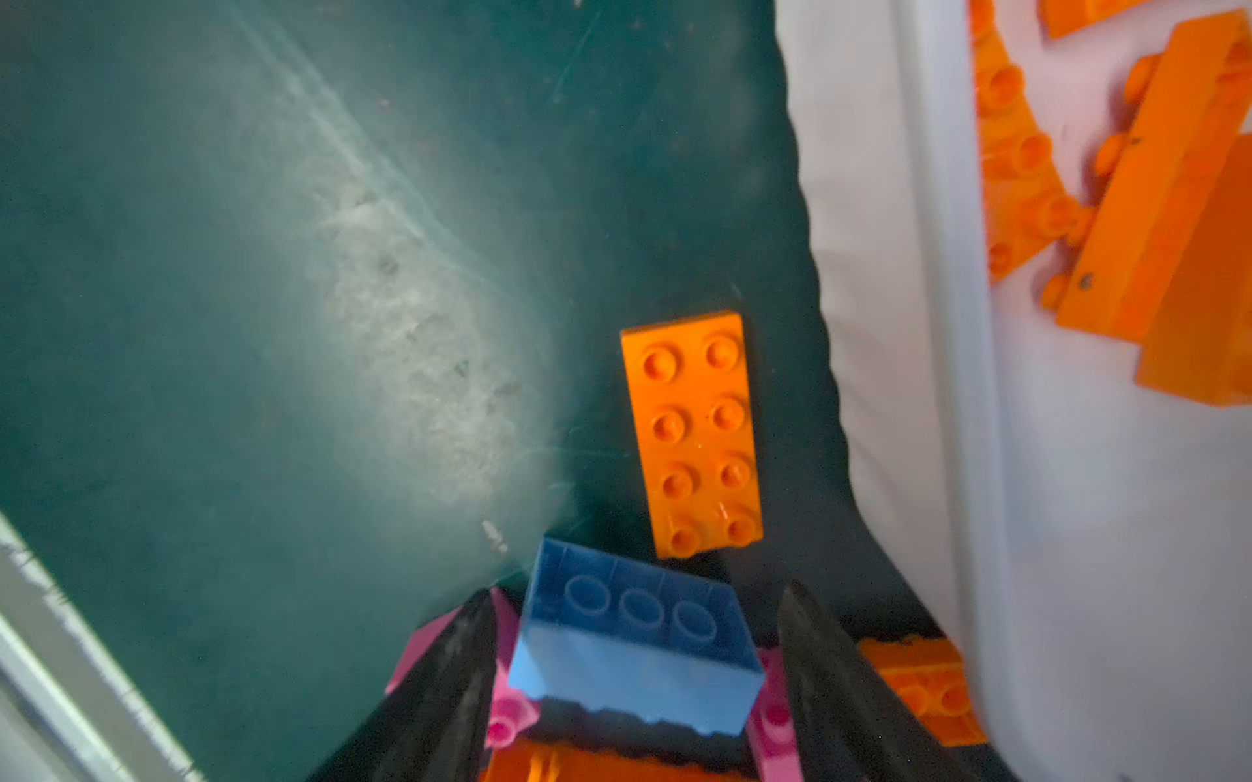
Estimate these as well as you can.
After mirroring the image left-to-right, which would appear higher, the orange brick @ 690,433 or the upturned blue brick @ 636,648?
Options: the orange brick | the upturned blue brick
the orange brick
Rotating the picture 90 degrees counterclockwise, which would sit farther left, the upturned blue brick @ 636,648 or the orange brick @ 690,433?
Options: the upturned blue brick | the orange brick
the orange brick
